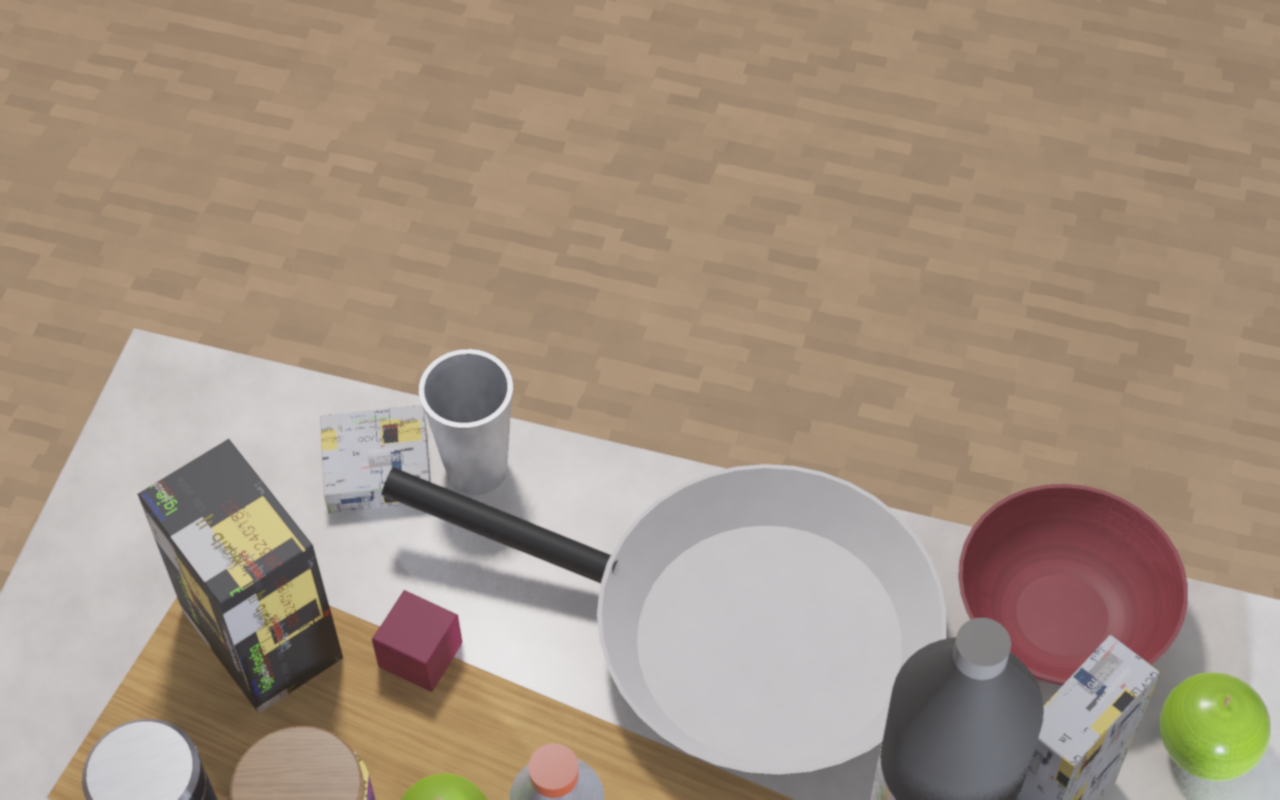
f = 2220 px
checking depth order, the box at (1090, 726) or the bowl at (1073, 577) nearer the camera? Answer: the box
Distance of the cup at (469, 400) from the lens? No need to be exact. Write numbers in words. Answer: one hundred sixty-one centimetres
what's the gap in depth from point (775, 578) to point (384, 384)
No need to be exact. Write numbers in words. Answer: one hundred fourteen centimetres
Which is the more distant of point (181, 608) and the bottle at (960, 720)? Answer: point (181, 608)
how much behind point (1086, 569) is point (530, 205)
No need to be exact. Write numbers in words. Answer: one hundred thirty centimetres
